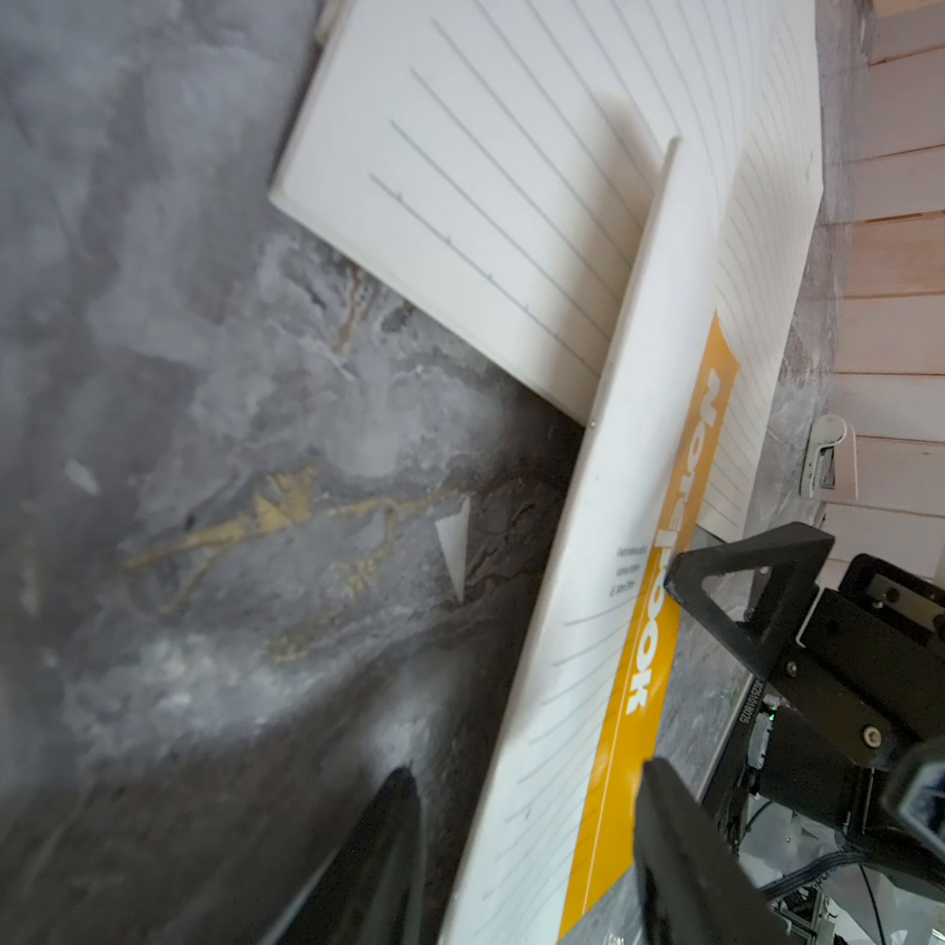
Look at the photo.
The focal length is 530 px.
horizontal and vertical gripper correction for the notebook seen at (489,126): 0.7 centimeters left, 9.8 centimeters up.
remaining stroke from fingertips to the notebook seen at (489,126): 4.2 centimeters.
